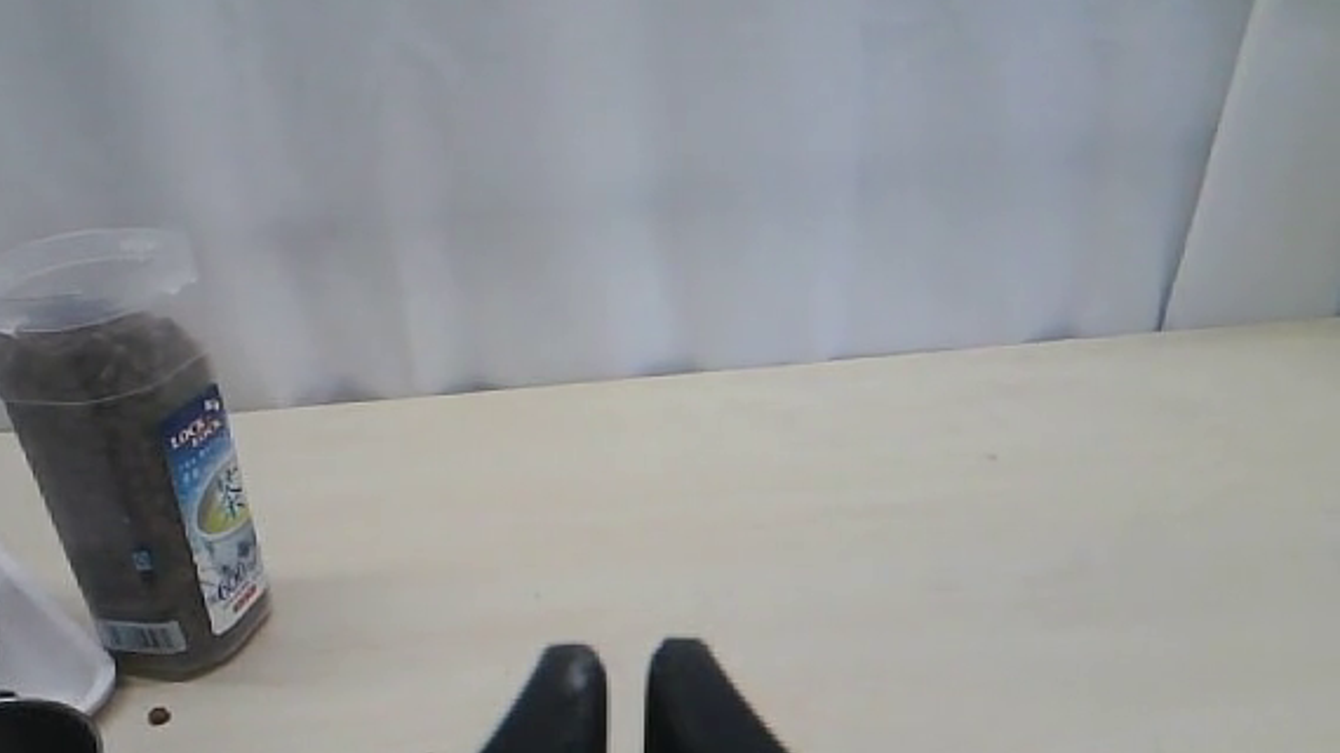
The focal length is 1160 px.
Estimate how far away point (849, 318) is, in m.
0.700
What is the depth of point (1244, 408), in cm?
60.8
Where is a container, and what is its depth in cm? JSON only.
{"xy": [104, 380], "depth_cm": 41.3}
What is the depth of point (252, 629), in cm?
49.4
